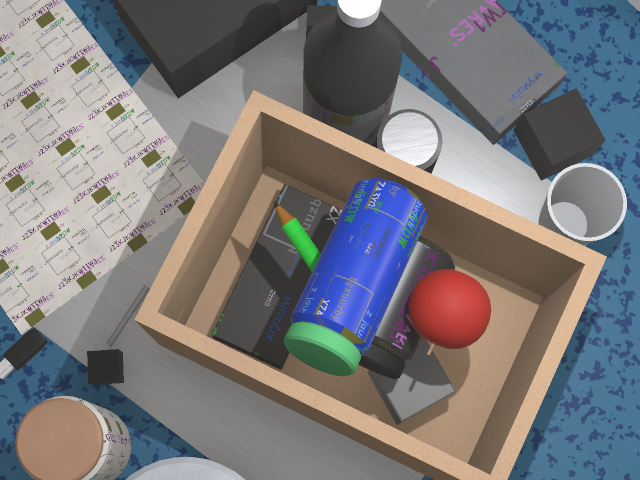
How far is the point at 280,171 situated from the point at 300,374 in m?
0.184

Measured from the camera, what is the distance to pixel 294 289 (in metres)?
1.078

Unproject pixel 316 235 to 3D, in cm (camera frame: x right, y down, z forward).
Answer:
(-0.3, -0.4, 108.8)

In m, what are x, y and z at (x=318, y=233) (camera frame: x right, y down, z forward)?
(-0.001, -0.006, 1.088)

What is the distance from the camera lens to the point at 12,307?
3.620ft

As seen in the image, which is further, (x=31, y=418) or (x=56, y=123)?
(x=56, y=123)

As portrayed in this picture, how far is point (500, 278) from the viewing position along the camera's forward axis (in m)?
1.112

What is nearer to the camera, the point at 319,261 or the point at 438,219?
the point at 319,261

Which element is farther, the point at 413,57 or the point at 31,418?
the point at 413,57

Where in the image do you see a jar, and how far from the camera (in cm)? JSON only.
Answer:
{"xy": [72, 441], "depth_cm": 93.2}

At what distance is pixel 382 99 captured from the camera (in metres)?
0.972

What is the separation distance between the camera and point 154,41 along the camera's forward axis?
1.077m

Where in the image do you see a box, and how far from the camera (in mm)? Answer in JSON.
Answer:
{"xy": [274, 280], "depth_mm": 1080}

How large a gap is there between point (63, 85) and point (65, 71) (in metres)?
0.014

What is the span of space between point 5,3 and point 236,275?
336 millimetres

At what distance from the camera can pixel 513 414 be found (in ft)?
3.096

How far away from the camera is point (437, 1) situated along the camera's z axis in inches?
44.27

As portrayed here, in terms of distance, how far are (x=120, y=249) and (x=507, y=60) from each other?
1.264 ft

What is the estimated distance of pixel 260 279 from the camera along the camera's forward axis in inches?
42.50
